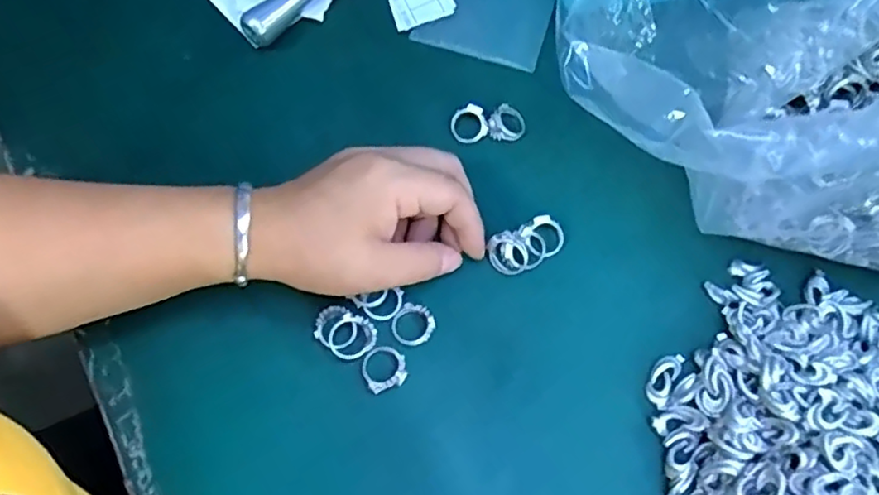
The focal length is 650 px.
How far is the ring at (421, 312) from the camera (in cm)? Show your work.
Opposite edges: (390, 325), (435, 325)
Actual size ≈ 2.3 cm
Size in the image = 435 - 390 = 45 px
Depth = focal length * actual size / size in the image = 650 * 2.3 / 45 = 33.2 cm
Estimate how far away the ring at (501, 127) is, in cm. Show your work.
Opposite edges: (506, 103), (506, 141)
Actual size ≈ 2.2 cm
Size in the image = 141 - 103 = 38 px
Depth = focal length * actual size / size in the image = 650 * 2.2 / 38 = 37.6 cm
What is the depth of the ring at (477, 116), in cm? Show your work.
Opposite edges: (469, 103), (469, 144)
Actual size ≈ 2.4 cm
Size in the image = 144 - 103 = 41 px
Depth = focal length * actual size / size in the image = 650 * 2.4 / 41 = 38.0 cm
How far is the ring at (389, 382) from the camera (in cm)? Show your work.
Opposite edges: (378, 346), (378, 394)
Actual size ≈ 2.4 cm
Size in the image = 394 - 346 = 48 px
Depth = focal length * actual size / size in the image = 650 * 2.4 / 48 = 32.5 cm
